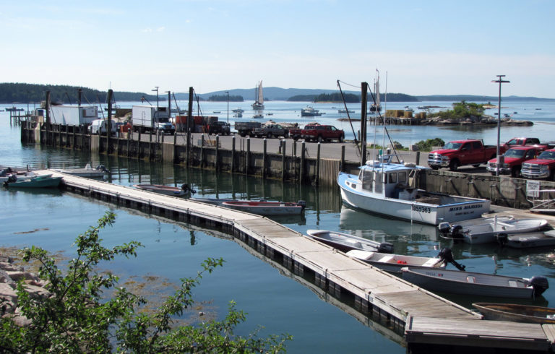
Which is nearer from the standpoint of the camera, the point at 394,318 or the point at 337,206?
the point at 394,318

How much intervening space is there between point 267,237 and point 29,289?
32.4 ft

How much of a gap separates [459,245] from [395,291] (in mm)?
9458

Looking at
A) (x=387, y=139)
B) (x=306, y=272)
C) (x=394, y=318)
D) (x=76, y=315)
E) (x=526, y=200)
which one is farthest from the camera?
(x=387, y=139)

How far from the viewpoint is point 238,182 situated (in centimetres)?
4166

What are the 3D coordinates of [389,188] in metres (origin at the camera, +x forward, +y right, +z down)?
(28.03, 5.89, 0.62)

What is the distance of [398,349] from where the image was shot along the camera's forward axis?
13336 mm

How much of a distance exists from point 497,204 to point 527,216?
338 centimetres

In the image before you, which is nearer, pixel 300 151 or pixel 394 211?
pixel 394 211

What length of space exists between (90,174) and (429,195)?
27.0m

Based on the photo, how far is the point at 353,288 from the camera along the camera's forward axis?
1577 cm

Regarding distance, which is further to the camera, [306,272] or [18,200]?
[18,200]

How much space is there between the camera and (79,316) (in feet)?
25.9

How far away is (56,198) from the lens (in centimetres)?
3522

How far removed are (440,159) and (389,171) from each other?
851cm

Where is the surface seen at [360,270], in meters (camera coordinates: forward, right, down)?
(17.17, 2.65, 3.00)

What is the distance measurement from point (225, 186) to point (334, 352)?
27.9 m

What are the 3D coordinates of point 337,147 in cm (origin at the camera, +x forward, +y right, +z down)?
(5116, 570, -287)

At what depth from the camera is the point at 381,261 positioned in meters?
18.6

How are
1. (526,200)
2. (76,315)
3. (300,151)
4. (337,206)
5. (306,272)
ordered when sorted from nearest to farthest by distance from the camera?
(76,315) < (306,272) < (526,200) < (337,206) < (300,151)

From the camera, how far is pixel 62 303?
7996 millimetres

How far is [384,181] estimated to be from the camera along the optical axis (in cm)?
2792

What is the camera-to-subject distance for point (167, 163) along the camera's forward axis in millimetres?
52000
